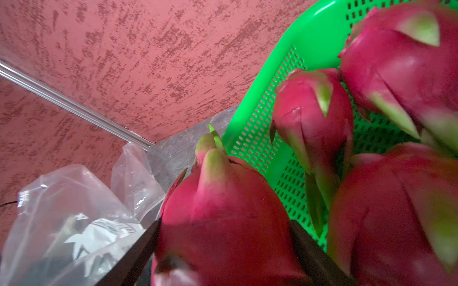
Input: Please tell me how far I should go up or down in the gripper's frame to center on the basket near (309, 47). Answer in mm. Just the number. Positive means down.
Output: -97
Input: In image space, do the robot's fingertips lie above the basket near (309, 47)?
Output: no
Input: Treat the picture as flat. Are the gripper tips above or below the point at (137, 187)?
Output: below
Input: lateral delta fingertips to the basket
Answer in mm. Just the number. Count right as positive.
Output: +124
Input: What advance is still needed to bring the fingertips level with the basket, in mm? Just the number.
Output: 216
